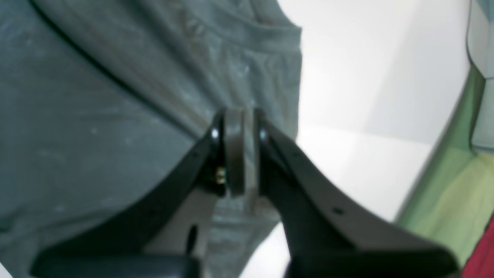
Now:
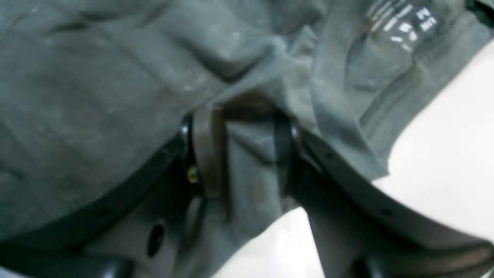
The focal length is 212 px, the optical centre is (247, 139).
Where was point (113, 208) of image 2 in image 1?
on the gripper
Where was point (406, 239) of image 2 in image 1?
on the gripper
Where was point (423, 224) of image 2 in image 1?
on the gripper
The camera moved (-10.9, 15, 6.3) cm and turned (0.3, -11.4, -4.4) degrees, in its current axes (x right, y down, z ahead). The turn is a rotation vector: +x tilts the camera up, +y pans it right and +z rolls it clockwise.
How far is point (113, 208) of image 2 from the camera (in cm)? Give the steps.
Same point in image 1: it moves with the camera, so can't triangulate
Estimated depth ≈ 5.8 cm
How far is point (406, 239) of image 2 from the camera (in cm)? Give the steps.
Same point in image 1: it moves with the camera, so can't triangulate
Estimated depth ≈ 4.6 cm
